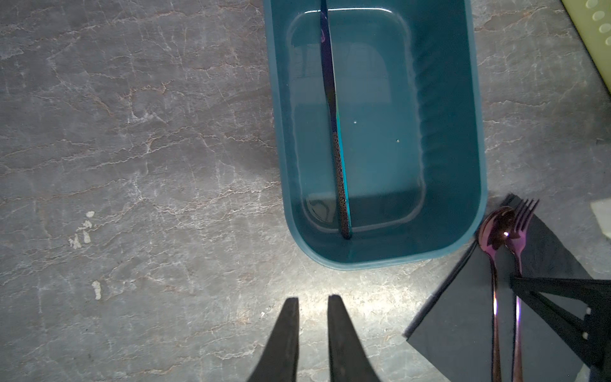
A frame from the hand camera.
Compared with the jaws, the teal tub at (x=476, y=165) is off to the right.
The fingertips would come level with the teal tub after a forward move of 102 millimetres.
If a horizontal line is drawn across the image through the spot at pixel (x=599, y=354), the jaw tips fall above it.
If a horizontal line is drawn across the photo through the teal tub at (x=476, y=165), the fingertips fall below it.
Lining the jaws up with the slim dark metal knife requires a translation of 28 millimetres right and 42 millimetres up.
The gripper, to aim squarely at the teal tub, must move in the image up.
